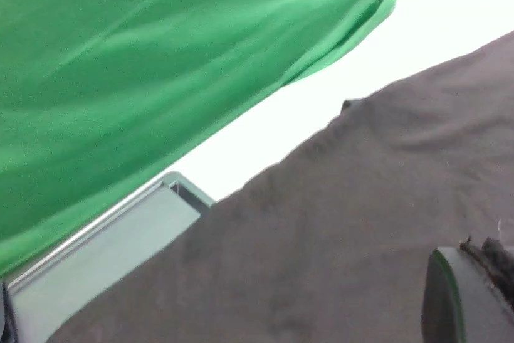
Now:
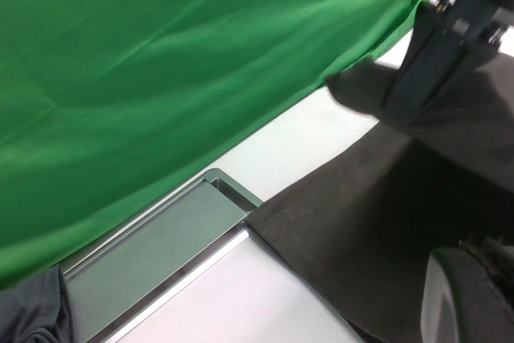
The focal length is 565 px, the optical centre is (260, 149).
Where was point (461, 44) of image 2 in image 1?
moved
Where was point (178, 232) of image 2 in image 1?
[134, 242]
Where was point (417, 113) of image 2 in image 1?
moved
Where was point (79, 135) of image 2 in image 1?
[24, 139]
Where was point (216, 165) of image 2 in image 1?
[175, 167]
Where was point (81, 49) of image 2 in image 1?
[25, 47]
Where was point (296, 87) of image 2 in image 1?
[260, 85]
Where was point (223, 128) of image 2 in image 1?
[183, 128]
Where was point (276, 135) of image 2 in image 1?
[239, 135]
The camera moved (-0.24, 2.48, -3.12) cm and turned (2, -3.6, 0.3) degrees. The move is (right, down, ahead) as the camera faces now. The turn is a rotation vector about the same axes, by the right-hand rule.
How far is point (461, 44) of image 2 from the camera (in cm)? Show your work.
Match in image 1: it moved, so can't triangulate
Depth ≈ 35.8 cm
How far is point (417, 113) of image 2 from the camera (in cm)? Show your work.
Match in image 1: it moved, so can't triangulate
Depth ≈ 40.0 cm
